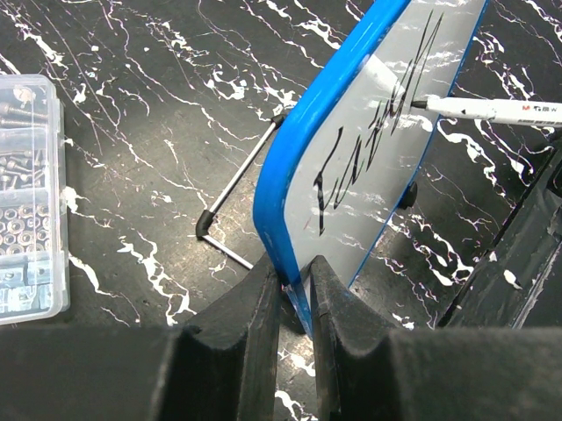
Query: I'd like the distance from the camera to the spot at pixel (489,72).
Result: 18.5 inches.
Query: What's the camera depth reading for the spot at pixel (63,210)?
Result: 13.0 inches.
Query: Give the 3D distance separating the spot at pixel (161,126) and the spot at pixel (421,42).
Result: 12.0 inches.
Query: which of the spot at pixel (97,130) and the spot at pixel (187,360) does the camera see from farther away
Result: The spot at pixel (97,130).
